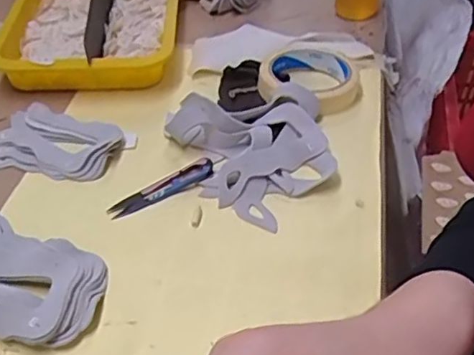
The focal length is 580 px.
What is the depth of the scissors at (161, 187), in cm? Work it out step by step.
Edges: (110, 216), (213, 164)
True span across the view ≈ 10.1 cm
Apparent span = √((213 - 110)² + (216 - 164)²) = 115 px
Distance from the camera = focal length × true span / apparent span = 580 × 10.1 / 115 = 50.9 cm
